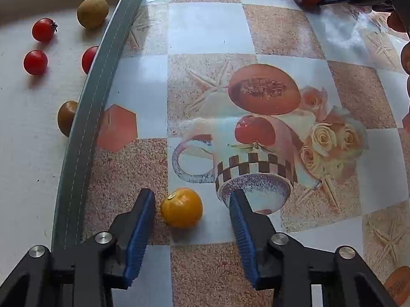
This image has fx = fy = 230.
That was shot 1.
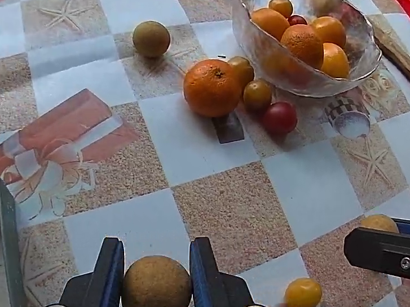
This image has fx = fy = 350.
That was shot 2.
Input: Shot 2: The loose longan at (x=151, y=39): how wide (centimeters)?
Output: around 2.8 centimetres
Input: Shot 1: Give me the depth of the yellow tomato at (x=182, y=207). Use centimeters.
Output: around 10.8 centimetres
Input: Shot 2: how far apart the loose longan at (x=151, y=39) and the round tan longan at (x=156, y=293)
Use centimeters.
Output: around 18.1 centimetres
